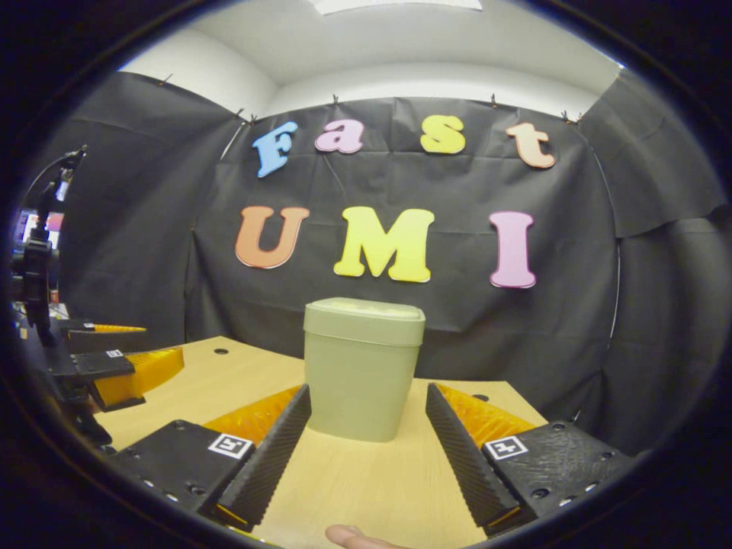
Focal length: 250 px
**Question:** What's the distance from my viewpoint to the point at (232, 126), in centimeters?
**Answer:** Somewhere near 96.9 centimeters.

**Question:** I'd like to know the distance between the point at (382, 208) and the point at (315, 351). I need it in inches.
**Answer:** My estimate is 27.5 inches.

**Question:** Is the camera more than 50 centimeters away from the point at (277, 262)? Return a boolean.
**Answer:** True

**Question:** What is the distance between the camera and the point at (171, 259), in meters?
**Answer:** 0.809 meters.

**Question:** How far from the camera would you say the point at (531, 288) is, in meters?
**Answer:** Somewhere near 0.687 meters.

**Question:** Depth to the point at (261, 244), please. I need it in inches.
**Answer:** Roughly 36.9 inches from the viewpoint.

